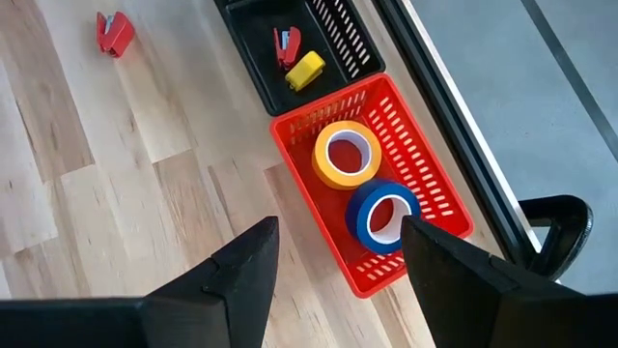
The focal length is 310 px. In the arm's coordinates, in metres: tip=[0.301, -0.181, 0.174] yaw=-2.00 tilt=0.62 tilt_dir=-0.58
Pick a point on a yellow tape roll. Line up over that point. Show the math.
Yellow tape roll: at (345, 154)
Where the gripper would land: (302, 244)
Error right in the image ~ 0.040 m
Error up in the image ~ 0.086 m
Image right, in the arm's axes = (cos(yaw), sin(yaw)) = (cos(-2.00), sin(-2.00)) = (-0.416, -0.909)
Image up, in the arm's axes = (-sin(yaw), cos(yaw)) = (0.909, -0.416)
Move = error right * image right + error up * image up = 0.040 * (-0.416, -0.909) + 0.086 * (0.909, -0.416) = (0.062, -0.072) m
New position = tip + move = (0.301, -0.181) + (0.062, -0.072) = (0.363, -0.253) m
Distance to move = sqrt(0.062**2 + (-0.072)**2) = 0.095 m
Already lined up (within 0.02 m)? 0.095 >= 0.02, so no
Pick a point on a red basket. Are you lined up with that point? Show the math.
Red basket: at (439, 209)
Where the gripper would land: (302, 244)
Error right in the image ~ 0.118 m
Error up in the image ~ 0.030 m
Image right, in the arm's axes = (cos(yaw), sin(yaw)) = (cos(-2.00), sin(-2.00)) = (-0.416, -0.909)
Image up, in the arm's axes = (-sin(yaw), cos(yaw)) = (0.909, -0.416)
Move = error right * image right + error up * image up = 0.118 * (-0.416, -0.909) + 0.030 * (0.909, -0.416) = (-0.022, -0.120) m
New position = tip + move = (0.301, -0.181) + (-0.022, -0.120) = (0.279, -0.301) m
Distance to move = sqrt((-0.022)**2 + (-0.120)**2) = 0.122 m
Lined up (within 0.02 m)? 0.122 >= 0.02, so no
